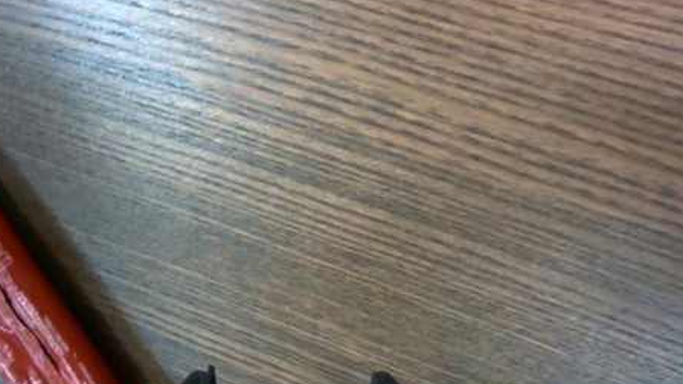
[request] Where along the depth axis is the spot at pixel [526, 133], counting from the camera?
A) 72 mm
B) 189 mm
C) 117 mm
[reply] C
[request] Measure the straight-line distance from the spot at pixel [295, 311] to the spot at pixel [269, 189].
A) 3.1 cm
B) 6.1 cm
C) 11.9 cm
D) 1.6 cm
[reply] A
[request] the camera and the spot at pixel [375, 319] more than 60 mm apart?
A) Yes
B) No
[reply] A
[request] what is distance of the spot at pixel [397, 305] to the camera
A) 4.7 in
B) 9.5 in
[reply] A
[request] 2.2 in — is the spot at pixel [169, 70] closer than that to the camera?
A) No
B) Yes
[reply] A
